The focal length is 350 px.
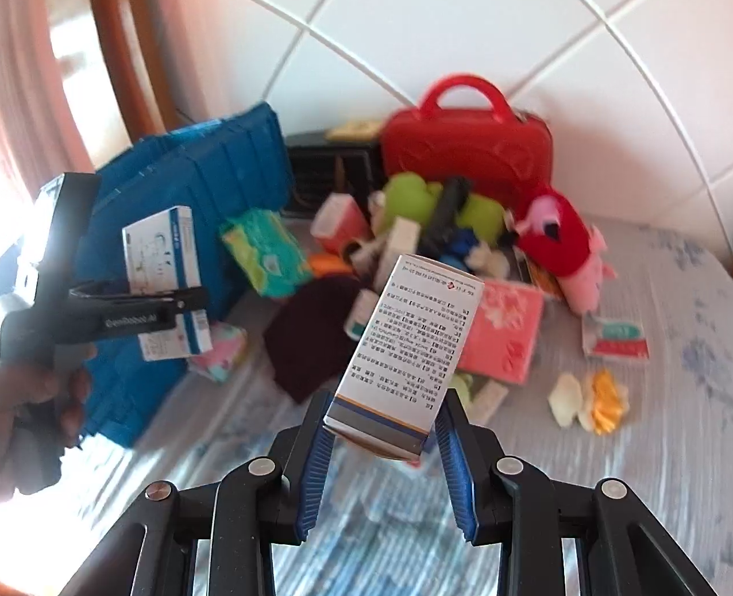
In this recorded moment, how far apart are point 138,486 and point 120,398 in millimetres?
134

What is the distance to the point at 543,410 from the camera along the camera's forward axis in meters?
0.38

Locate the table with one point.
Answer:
(681,460)

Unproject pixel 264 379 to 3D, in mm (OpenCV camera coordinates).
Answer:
(-149, 118, 491)

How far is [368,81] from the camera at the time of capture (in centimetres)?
65.1

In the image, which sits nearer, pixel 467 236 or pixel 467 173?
pixel 467 236

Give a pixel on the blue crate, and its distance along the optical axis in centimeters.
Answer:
(220, 192), 47.7 centimeters

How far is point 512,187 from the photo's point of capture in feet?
1.73

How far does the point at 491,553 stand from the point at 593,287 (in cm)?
39.2

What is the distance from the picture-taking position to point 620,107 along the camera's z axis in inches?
19.02

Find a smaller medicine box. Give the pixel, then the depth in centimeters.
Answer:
(411,345), 10.4 centimeters

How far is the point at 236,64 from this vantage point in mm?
696

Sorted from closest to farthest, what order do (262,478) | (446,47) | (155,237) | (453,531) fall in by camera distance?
(262,478) → (155,237) → (453,531) → (446,47)

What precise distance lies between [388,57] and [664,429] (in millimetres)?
797

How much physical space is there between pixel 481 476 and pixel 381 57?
75.3 cm

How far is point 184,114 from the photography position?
841 mm

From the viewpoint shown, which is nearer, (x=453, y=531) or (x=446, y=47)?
(x=453, y=531)

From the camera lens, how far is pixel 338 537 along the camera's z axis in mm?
319

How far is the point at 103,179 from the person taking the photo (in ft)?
1.94

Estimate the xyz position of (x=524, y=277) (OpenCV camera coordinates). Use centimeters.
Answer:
(22.5, -3.0, 46.9)
